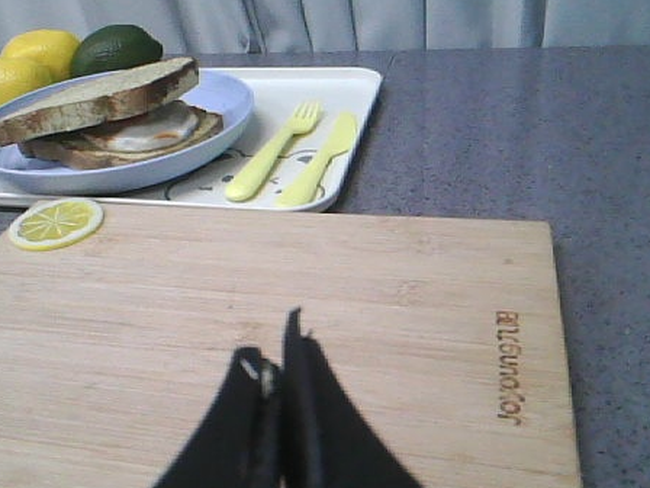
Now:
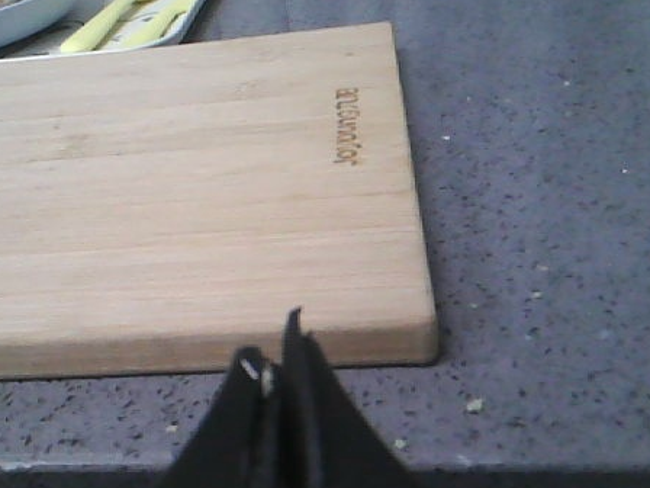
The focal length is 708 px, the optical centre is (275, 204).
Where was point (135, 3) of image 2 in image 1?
[293, 136]
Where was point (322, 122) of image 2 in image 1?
[483, 356]
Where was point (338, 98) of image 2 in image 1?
[499, 323]
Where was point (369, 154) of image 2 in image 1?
[532, 413]
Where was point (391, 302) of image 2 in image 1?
out of view
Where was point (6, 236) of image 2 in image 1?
hidden
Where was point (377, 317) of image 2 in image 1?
out of view
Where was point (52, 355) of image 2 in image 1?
out of view
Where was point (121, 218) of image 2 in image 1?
hidden
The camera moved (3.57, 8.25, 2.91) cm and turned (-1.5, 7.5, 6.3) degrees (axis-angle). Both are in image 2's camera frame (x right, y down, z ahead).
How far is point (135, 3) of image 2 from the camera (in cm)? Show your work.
Same point in image 1: (293, 136)
Lens distortion: small
Without the rotation = (293, 136) rotated by (1.5, -7.5, -6.3) degrees = (191, 120)
Disparity in y = 120 - 3 = 117 px
Pixels from centre = 120 - 204 = -84 px
Depth = (focal length * move down - pixels from centre * move ahead) / disparity = (708 * 8.25 - (-84) * 2.91) / 117 = (5841 - (-244.44)) / 117 = 6085.44 / 117 = 52.0 cm
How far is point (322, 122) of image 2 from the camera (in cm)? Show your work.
Same point in image 1: (483, 356)
Lens distortion: small
Without the rotation = (483, 356) rotated by (1.5, -7.5, -6.3) degrees = (399, 315)
Disparity in y = 315 - 122 = 193 px
Pixels from centre = 315 - 204 = 111 px
Depth = (focal length * move down - pixels from centre * move ahead) / disparity = (708 * 8.25 - 111 * 2.91) / 193 = (5841 - 323.01) / 193 = 5517.99 / 193 = 28.6 cm
